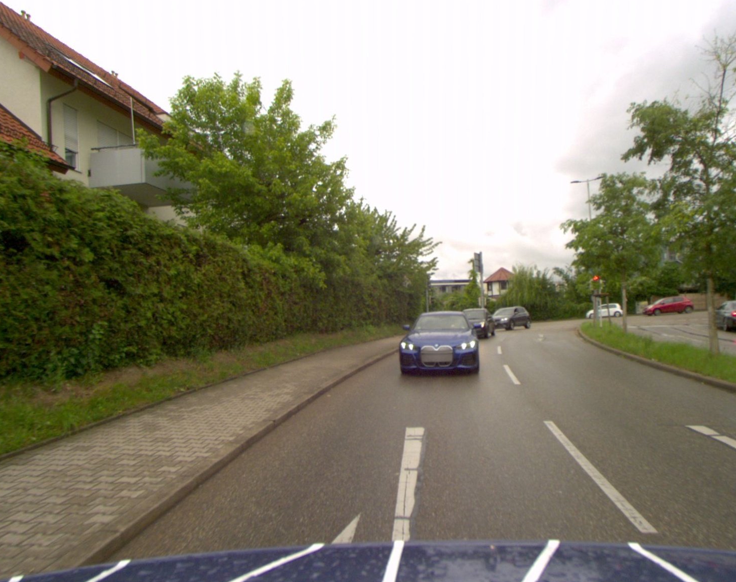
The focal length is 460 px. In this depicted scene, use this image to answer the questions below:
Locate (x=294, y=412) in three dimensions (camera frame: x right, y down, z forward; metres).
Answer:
(-1.11, 1.89, 7.12)

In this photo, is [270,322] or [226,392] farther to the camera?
[270,322]

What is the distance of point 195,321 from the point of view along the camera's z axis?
9543mm

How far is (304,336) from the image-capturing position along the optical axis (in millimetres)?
16581

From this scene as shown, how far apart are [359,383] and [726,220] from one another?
8.44m

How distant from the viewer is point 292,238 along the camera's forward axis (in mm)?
17287

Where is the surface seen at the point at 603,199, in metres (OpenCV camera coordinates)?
(8.50, -3.27, 16.02)

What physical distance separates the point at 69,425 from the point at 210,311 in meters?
4.30

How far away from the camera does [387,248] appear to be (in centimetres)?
2751

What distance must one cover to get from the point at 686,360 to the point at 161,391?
10.7 meters

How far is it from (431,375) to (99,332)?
6720 millimetres

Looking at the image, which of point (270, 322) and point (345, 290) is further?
point (345, 290)

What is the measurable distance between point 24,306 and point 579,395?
8415mm

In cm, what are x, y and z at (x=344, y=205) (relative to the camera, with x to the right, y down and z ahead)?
(-89, -354, 1948)

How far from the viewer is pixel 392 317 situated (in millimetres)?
26803

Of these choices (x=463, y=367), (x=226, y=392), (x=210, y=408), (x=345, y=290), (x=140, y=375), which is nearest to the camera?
(x=210, y=408)

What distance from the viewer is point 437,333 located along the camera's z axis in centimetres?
1138

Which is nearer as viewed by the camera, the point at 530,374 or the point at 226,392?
the point at 226,392

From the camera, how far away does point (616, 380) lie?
361 inches

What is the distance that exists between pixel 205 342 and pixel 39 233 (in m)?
4.27

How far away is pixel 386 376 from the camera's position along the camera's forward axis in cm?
1107

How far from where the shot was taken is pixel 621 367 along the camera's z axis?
431 inches

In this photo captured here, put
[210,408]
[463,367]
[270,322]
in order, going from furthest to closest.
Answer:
[270,322] > [463,367] > [210,408]
